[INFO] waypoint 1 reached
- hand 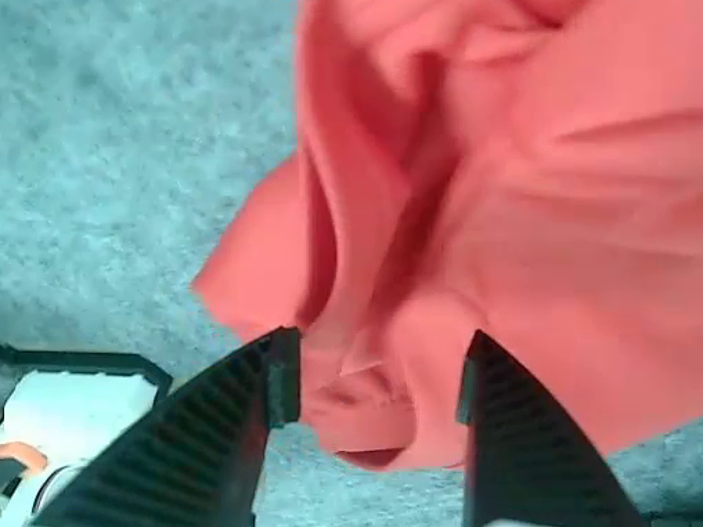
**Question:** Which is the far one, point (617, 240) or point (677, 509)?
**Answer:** point (677, 509)

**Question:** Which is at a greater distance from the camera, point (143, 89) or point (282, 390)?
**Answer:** point (143, 89)

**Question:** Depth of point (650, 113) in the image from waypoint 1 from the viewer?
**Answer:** about 13.3 centimetres

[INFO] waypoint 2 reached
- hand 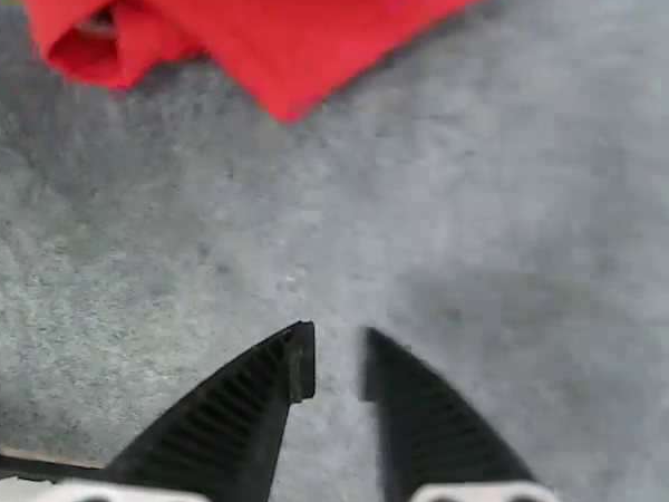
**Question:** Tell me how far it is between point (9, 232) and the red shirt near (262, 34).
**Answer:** about 11.6 centimetres

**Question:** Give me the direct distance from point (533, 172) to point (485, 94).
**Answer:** about 3.3 centimetres

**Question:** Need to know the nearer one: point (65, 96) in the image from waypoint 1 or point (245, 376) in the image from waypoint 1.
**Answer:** point (245, 376) in the image from waypoint 1

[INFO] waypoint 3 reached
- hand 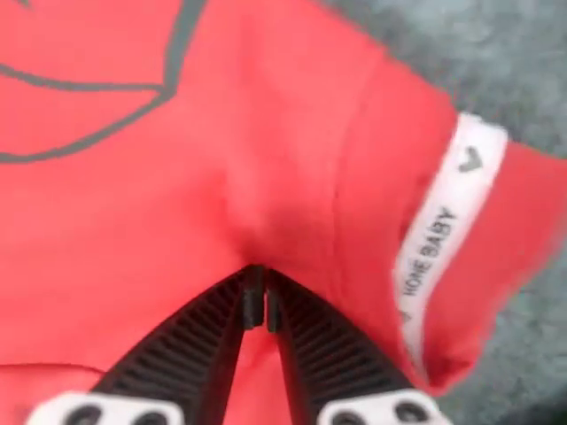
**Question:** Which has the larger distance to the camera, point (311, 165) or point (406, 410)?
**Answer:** point (311, 165)

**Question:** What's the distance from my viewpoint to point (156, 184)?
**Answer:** about 10.5 centimetres

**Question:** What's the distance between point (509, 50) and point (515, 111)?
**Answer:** about 1.5 centimetres

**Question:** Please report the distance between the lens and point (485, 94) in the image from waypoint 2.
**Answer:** about 17.0 centimetres

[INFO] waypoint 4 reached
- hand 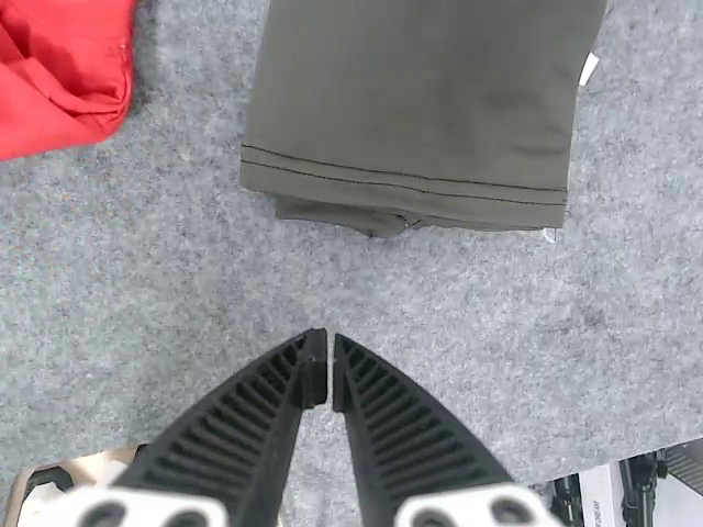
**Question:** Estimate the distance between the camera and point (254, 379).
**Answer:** about 11.1 centimetres

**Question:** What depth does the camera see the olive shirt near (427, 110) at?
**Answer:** about 23.5 centimetres

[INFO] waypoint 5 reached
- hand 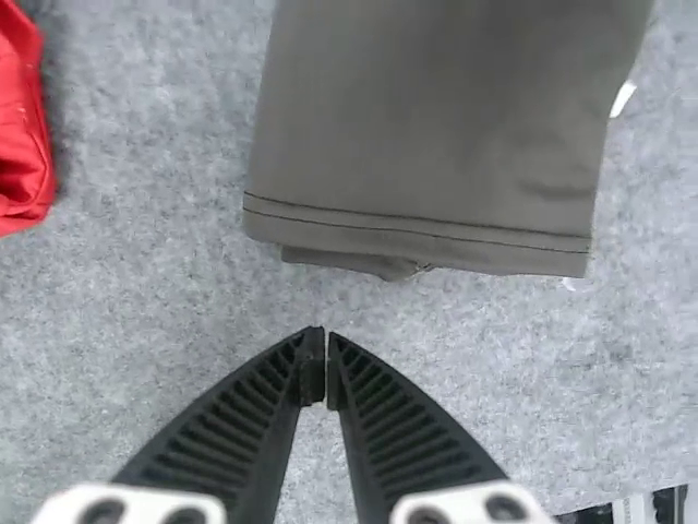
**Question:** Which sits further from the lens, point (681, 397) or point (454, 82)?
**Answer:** point (681, 397)

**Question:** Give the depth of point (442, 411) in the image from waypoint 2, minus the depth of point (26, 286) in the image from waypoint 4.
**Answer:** -14.4 centimetres

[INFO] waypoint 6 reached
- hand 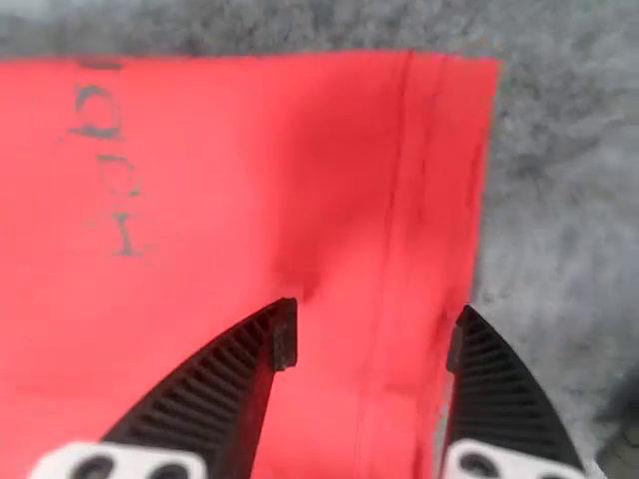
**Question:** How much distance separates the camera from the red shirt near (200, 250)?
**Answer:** about 13.9 centimetres

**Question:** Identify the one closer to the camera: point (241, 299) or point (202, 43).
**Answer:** point (202, 43)

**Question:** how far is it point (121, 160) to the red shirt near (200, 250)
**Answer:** about 3.4 centimetres

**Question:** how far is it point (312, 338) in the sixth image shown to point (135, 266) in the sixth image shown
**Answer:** about 6.0 centimetres

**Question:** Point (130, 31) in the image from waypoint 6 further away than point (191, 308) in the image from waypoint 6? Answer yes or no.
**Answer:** no

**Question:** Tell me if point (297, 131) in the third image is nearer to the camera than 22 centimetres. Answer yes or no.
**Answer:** yes

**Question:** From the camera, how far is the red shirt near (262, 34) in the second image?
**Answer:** about 15.4 centimetres

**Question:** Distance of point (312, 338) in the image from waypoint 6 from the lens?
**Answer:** about 14.9 centimetres

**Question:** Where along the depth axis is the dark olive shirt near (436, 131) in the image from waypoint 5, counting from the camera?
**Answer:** about 21.5 centimetres

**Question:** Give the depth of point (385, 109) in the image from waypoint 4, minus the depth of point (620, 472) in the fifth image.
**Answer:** -6.9 centimetres

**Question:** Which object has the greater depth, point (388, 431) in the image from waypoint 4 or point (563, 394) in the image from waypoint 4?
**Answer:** point (563, 394) in the image from waypoint 4

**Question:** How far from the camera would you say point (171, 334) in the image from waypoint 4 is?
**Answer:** about 25.8 centimetres

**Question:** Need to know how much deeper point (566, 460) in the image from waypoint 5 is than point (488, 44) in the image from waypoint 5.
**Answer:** about 9.2 centimetres

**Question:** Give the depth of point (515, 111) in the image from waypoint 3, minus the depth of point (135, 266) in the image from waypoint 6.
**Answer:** -3.8 centimetres

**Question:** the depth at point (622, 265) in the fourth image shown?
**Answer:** about 29.4 centimetres

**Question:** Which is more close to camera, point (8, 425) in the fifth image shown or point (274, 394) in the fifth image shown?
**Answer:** point (274, 394) in the fifth image shown

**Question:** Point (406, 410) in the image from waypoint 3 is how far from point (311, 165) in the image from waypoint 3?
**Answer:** about 6.0 centimetres

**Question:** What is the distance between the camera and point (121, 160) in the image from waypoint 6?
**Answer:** about 12.8 centimetres

